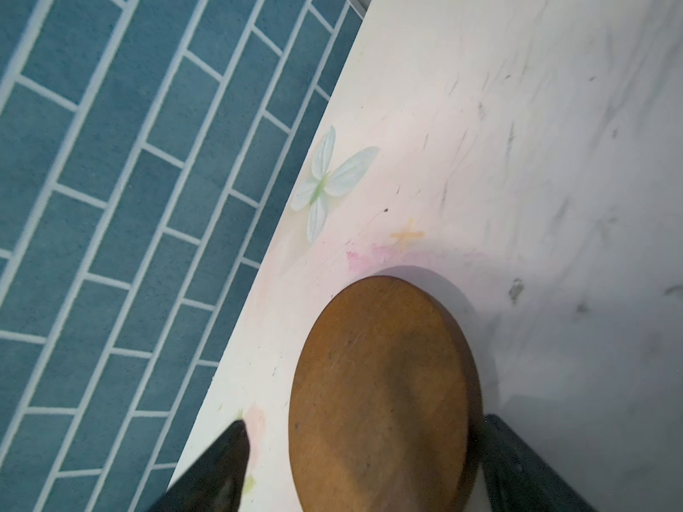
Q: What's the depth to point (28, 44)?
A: 24.2 cm
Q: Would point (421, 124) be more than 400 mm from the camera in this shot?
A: Nope
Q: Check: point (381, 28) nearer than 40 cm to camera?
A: Yep
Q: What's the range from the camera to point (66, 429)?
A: 29.5 cm
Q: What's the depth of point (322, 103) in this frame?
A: 37.0 cm
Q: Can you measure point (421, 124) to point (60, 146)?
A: 29.4 cm
